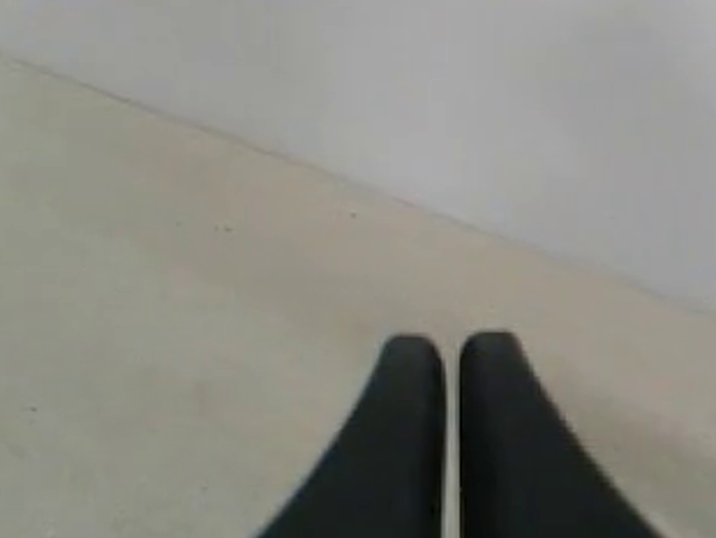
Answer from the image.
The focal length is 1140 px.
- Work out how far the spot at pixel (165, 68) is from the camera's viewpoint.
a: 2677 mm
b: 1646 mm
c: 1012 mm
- c
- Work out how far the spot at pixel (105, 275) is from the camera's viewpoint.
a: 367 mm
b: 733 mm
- b
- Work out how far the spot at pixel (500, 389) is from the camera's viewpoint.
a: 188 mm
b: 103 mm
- b
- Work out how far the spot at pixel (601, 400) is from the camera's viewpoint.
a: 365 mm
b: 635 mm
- b
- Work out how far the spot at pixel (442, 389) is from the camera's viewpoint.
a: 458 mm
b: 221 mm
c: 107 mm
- c
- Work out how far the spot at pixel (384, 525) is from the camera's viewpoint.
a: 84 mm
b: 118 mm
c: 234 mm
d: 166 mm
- a
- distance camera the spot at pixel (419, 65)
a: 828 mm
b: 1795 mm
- a
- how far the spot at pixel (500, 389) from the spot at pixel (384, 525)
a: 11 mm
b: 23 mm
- b
